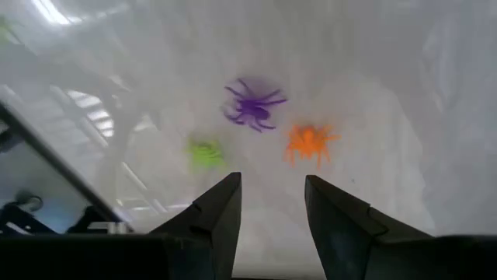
**Question:** Sweeping a vertical line from the image's left edge toward its right, would it reach the orange spider at 308,141 before the green spider at 203,152?
**Answer:** No

**Question:** Which of the purple spider at 252,104 or the green spider at 203,152 has the larger y coordinate if y increases downward in the image?
**Answer:** The green spider

**Question:** If I tell someone standing where the camera is to look left of the orange spider at 308,141 to find the green spider at 203,152, is that correct advice?
**Answer:** Yes

